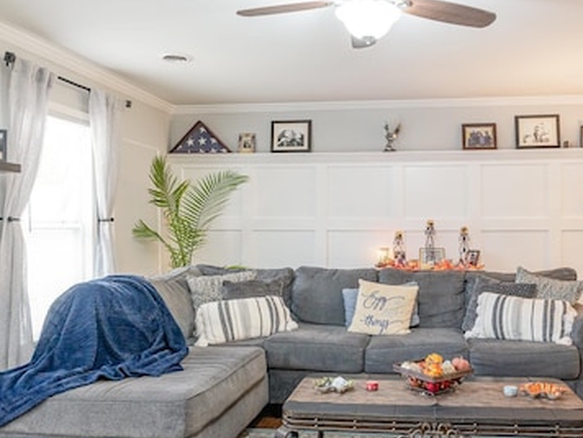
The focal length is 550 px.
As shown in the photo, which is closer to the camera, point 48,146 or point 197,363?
point 197,363

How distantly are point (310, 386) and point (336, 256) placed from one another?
269 centimetres

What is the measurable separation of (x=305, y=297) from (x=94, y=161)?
1.96 m

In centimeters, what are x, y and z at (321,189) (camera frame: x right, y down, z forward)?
(31, -28, 538)

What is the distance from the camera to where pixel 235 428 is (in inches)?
116

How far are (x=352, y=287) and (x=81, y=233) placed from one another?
2157 mm

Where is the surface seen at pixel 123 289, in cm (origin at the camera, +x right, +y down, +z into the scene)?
(-94, 41, 326)

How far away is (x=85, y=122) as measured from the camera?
453 cm

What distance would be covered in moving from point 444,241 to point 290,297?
1692mm

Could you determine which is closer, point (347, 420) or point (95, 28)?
point (347, 420)

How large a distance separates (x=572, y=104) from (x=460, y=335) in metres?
2.72

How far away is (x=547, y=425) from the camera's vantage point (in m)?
2.14

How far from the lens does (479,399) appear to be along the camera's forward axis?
7.76ft

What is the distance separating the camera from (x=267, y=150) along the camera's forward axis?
5664mm

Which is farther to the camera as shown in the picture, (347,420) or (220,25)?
(220,25)

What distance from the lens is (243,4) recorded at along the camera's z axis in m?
3.21

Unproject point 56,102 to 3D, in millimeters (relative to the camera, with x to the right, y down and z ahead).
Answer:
(-1634, -811, 4219)

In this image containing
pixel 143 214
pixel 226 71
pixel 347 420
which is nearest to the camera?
pixel 347 420

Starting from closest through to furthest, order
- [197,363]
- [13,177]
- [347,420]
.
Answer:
[347,420] < [197,363] < [13,177]

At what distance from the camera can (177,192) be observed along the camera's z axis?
17.4 ft

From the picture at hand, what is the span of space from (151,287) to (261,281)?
0.94 m

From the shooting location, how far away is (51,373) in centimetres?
280

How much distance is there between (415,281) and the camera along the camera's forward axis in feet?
13.5
